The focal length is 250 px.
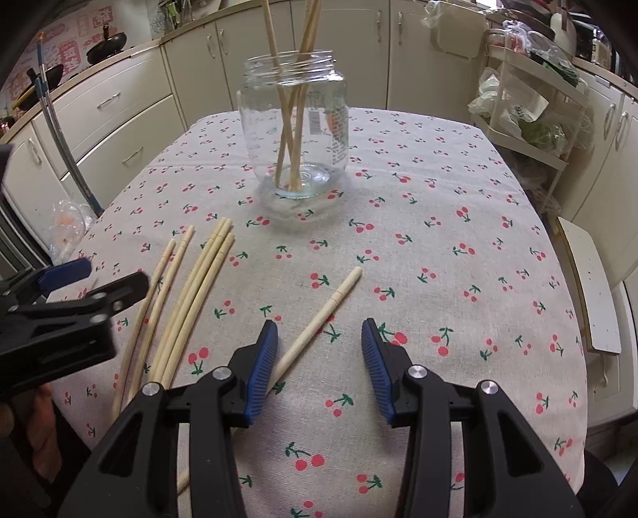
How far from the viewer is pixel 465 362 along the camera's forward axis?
0.361 feet

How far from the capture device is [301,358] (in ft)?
0.401

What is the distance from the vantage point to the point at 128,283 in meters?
0.116

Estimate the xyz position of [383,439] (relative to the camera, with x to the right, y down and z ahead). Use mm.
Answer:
(29, 81, 92)

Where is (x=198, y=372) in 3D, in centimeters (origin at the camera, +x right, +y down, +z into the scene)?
(-6.8, 5.9, 11.6)

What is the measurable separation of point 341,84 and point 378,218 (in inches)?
4.21

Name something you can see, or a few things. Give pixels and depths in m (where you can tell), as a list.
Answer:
- table (479, 279): 0.142 m
- clear glass jar (295, 132)

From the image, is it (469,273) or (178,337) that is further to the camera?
(469,273)

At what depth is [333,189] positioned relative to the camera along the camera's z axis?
0.677 feet

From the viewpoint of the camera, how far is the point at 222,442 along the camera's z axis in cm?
4.9

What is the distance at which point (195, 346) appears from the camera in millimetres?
126

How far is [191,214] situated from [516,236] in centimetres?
29.2

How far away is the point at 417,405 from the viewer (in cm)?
6.6

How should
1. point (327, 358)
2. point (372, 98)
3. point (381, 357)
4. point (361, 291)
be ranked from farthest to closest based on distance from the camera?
point (372, 98), point (361, 291), point (327, 358), point (381, 357)

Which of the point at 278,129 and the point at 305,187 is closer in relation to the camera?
the point at 278,129

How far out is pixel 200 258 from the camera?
165 mm

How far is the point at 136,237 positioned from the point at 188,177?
97 mm

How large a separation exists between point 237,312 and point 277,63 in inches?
6.32
